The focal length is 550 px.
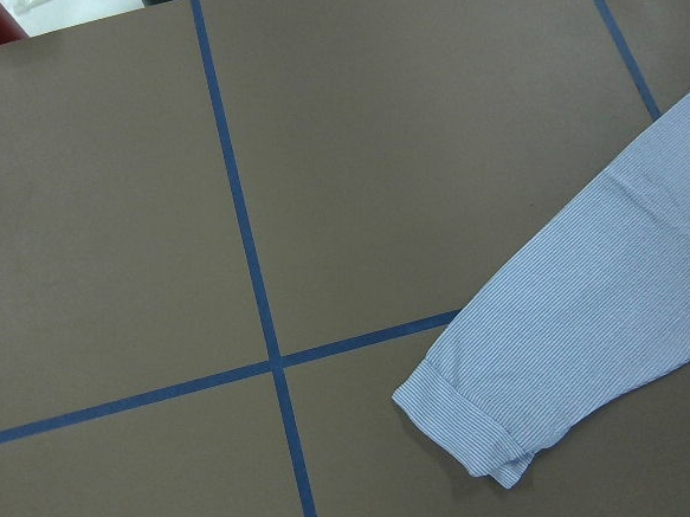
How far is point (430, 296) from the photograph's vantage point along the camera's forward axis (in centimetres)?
48.4

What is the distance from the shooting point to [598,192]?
50.4 centimetres

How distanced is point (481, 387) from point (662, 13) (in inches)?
16.61

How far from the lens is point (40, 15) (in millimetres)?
713

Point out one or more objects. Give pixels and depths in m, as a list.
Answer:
- blue tape lines [270,363]: 0.470 m

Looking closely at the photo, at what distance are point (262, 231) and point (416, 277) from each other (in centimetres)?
14.6

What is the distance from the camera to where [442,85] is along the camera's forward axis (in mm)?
543

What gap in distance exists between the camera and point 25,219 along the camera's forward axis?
51.7 cm

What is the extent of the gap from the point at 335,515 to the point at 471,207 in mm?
288

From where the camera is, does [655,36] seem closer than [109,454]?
No

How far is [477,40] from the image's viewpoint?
21.93 inches

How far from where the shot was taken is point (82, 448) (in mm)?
455

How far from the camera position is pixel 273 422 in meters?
0.457

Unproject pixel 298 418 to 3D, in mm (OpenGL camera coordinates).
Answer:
(-39, -133, -457)

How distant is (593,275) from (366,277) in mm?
198

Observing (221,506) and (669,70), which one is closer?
(221,506)

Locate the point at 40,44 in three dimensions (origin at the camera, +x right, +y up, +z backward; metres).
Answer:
(-0.319, 0.225, -0.574)

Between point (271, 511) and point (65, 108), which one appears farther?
point (65, 108)
